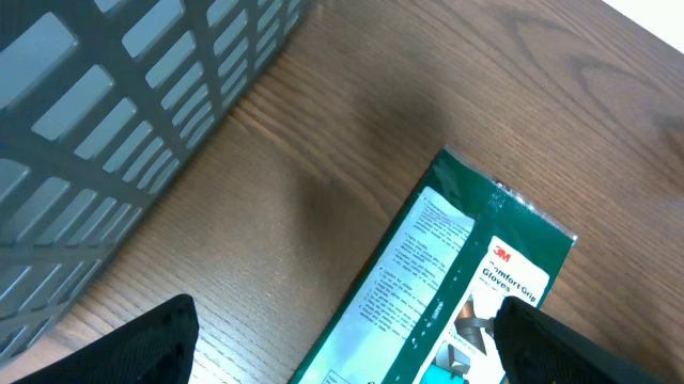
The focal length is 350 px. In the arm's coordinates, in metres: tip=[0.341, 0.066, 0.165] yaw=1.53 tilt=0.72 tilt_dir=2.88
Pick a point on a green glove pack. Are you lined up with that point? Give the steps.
Green glove pack: pixel (471, 250)
Spot straight below the gripper: (298, 292)
Offset right in the image ~ 0.137 m
Offset up in the image ~ 0.034 m
Image right, in the arm's axes = (cos(yaw), sin(yaw)) = (cos(1.53), sin(1.53)) = (0.041, 0.999)
Image up, in the arm's axes = (-sin(yaw), cos(yaw)) = (-0.999, 0.041)
Move = offset right * image right + offset up * image up = 0.137 * (0.041, 0.999) + 0.034 * (-0.999, 0.041) = (-0.028, 0.138) m
Target = tip + move = (0.341, 0.066) + (-0.028, 0.138) = (0.313, 0.204) m
Distance to move = sqrt((-0.028)**2 + 0.138**2) = 0.141 m
Lined up (within 0.02 m)? 0.141 >= 0.02, so no
